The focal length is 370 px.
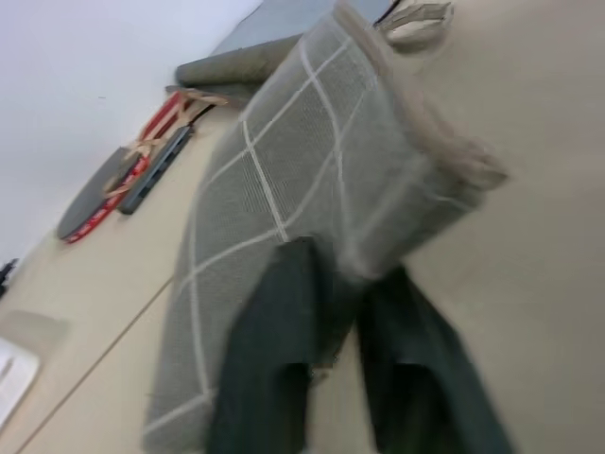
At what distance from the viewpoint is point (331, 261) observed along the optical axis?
0.074m

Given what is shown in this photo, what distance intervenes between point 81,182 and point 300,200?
0.510 metres

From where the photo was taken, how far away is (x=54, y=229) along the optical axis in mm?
512

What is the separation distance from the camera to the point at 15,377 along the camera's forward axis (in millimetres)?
279

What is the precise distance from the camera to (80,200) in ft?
1.586

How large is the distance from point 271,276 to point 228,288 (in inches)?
1.97

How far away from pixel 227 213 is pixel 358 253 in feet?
0.254

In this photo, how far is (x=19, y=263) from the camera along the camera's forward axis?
0.516 meters

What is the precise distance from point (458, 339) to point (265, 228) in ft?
0.232

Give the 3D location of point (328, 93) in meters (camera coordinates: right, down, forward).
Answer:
(0.009, -0.044, 0.121)

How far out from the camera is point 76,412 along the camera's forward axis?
0.741 ft

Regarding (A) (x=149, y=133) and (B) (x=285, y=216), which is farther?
(A) (x=149, y=133)

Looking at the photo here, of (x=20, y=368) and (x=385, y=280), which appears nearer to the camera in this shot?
(x=385, y=280)

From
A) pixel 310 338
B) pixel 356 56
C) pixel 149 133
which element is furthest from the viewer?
pixel 149 133

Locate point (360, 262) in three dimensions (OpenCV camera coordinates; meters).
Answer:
(0.012, 0.007, 0.071)

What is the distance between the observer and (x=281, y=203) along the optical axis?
121 millimetres

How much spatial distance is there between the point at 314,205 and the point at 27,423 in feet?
0.911

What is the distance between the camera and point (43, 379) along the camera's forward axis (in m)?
0.274

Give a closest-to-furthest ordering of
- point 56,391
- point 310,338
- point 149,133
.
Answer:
1. point 310,338
2. point 56,391
3. point 149,133

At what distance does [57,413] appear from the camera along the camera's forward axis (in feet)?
0.780

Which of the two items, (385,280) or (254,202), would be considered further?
(254,202)

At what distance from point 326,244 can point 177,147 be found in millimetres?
340

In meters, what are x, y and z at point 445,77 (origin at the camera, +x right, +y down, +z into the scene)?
(0.083, -0.085, 0.208)
